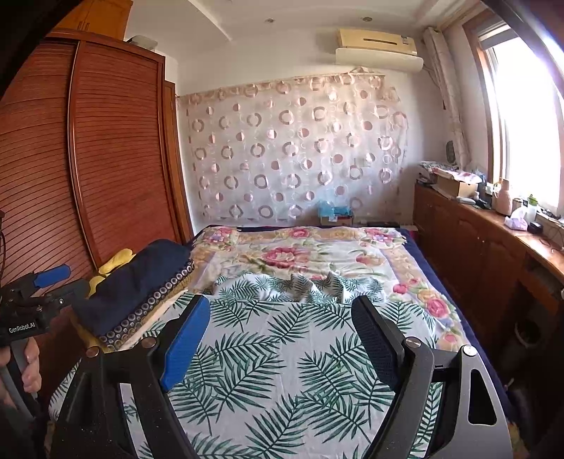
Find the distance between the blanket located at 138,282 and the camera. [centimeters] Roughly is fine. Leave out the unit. 37
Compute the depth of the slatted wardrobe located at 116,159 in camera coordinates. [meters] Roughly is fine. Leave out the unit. 0.79
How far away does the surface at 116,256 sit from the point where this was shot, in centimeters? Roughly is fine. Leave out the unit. 72
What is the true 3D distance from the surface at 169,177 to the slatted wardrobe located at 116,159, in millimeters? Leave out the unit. 452
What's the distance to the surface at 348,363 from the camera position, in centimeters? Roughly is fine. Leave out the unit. 29
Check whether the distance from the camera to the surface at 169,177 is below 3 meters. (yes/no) Yes.
